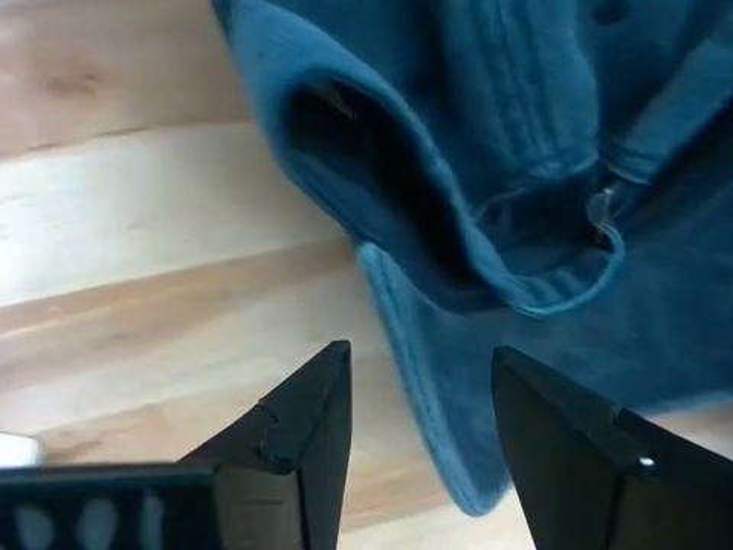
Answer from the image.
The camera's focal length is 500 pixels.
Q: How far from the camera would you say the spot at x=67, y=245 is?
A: 0.166 metres.
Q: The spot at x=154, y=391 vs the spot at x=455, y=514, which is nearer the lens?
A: The spot at x=154, y=391 is nearer.
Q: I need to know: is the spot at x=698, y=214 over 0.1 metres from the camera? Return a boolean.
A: true
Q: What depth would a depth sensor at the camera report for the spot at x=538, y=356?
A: Maybe 0.178 metres.
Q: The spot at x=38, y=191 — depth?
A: It's 0.160 metres away.
